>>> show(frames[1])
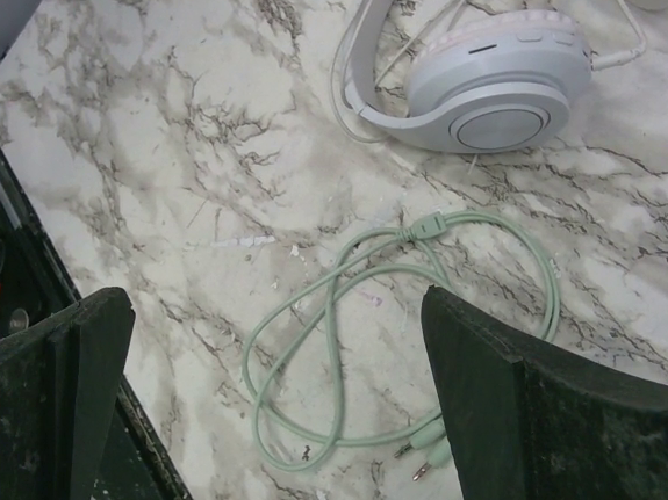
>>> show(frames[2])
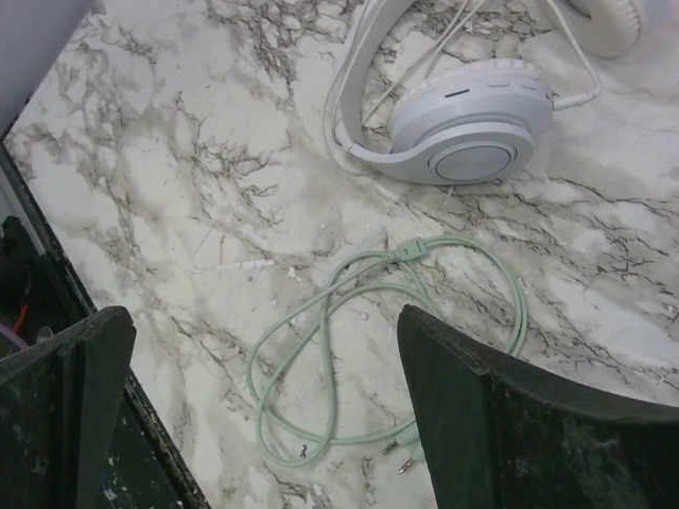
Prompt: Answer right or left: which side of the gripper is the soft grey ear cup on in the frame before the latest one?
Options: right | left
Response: right

